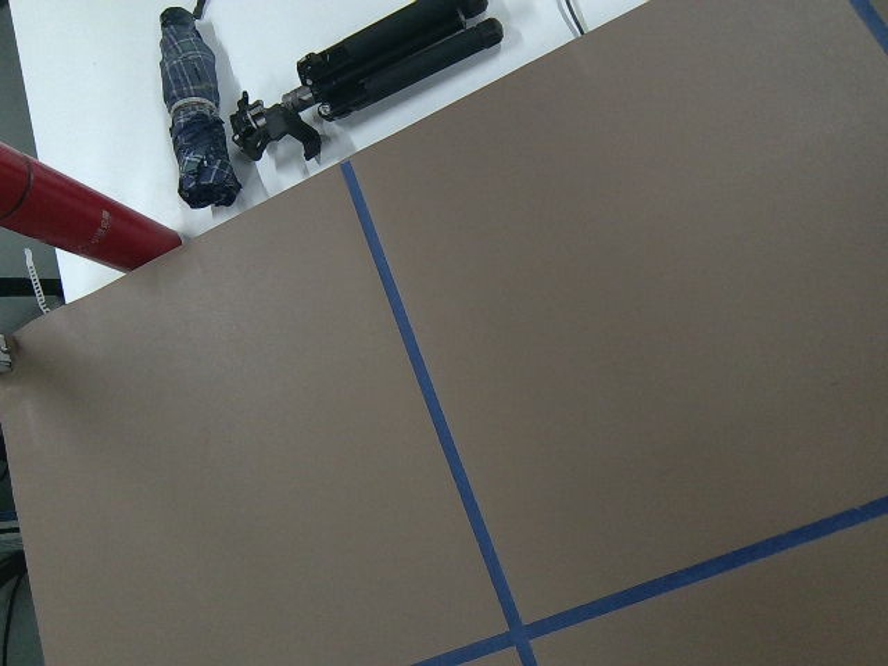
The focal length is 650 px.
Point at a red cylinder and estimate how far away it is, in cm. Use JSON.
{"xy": [47, 207], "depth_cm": 54.7}
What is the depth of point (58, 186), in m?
0.557
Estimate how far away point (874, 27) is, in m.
0.457
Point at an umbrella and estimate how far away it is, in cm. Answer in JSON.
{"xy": [208, 181], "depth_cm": 66.3}
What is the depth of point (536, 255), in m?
0.497
